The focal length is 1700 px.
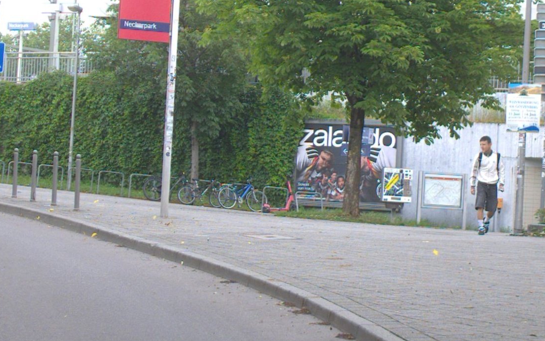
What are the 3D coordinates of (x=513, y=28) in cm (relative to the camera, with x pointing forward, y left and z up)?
(3764, -533, 311)

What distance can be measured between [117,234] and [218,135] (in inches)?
1319

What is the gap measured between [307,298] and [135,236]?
7540mm

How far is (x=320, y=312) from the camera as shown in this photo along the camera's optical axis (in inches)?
558

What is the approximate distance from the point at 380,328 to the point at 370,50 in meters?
25.5

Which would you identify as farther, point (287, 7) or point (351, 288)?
point (287, 7)

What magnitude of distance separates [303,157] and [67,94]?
385 inches

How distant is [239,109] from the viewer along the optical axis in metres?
55.5

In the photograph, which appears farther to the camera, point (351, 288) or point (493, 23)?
point (493, 23)

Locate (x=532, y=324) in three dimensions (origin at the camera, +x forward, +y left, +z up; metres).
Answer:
(12.93, -1.98, -1.16)

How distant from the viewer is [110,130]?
5954cm

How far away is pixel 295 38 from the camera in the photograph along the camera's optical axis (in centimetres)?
3602

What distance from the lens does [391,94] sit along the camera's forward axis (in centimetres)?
3731

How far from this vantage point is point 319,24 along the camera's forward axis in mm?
36443

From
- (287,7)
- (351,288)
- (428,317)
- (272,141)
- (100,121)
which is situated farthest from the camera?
(100,121)

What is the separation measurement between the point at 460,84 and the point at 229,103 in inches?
736

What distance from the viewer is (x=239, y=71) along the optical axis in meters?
56.3

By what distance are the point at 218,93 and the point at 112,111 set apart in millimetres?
6256

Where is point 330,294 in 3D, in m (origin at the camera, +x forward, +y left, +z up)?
(14.84, -0.50, -1.08)

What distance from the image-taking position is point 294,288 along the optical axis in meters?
15.3

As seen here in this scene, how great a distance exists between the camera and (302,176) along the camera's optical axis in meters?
56.1

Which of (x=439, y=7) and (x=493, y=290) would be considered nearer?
(x=493, y=290)

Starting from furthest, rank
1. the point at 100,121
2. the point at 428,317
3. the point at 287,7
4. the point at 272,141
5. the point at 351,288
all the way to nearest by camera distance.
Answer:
the point at 100,121 → the point at 272,141 → the point at 287,7 → the point at 351,288 → the point at 428,317
